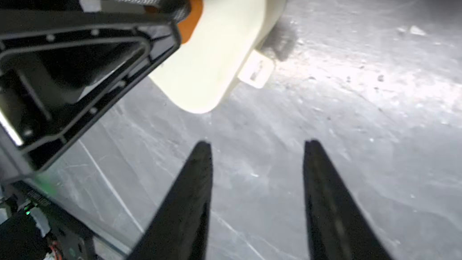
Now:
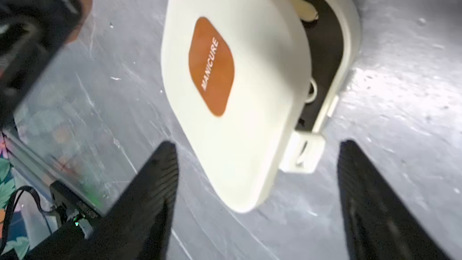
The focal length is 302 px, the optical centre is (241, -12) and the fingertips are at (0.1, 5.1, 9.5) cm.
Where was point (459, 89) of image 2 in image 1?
[372, 50]
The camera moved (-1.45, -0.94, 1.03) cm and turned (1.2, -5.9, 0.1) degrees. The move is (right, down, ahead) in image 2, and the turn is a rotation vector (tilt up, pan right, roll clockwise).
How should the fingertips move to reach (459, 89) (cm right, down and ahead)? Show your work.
Same point in image 1: (372, 50)
Lens distortion: small
Without the rotation = (372, 50) rotated by (-1.2, 5.9, -0.1) degrees = (412, 60)
Parallax in x = 412 − 459 = -47 px
Pixels from centre = 412 − 241 = 171 px
Depth = (focal length × move right − pixels from centre × move ahead) ÷ parallax = (302 × (-1.45) − 171 × 1.03) ÷ (-47) = (-437.9 − 176.13) ÷ (-47) = -614.03 ÷ (-47) = 13.1 cm
Right of the camera ≈ 9.5 cm
Down from the camera ≈ 4.1 cm
Offset = (right, down, depth) − fingertips = (9.5, 4.1, 13.1) − (0.1, 5.1, 9.5) = (9.4, -1.0, 3.6) cm
Between the fingers? no
